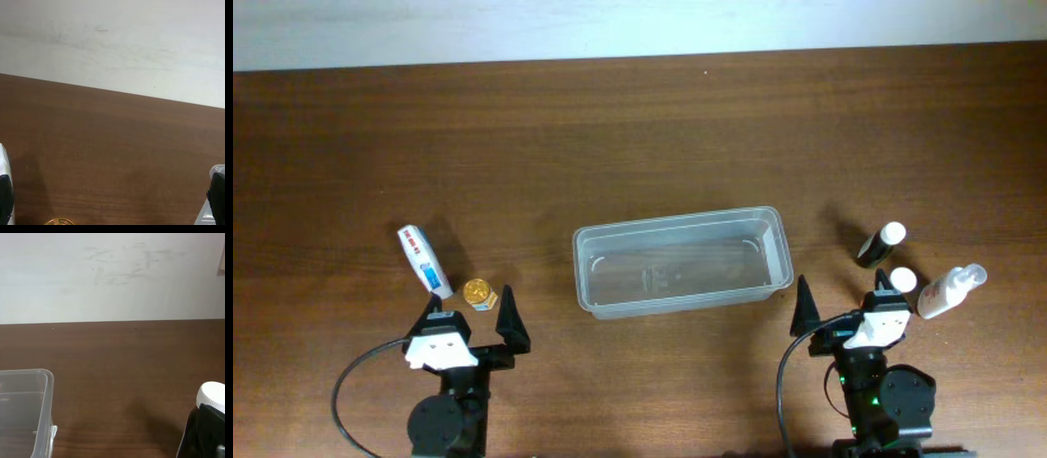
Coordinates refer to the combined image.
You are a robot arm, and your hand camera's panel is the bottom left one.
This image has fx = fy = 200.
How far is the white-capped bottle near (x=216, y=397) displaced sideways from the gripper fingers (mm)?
right: 120
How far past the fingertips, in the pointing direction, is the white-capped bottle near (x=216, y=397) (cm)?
7.5
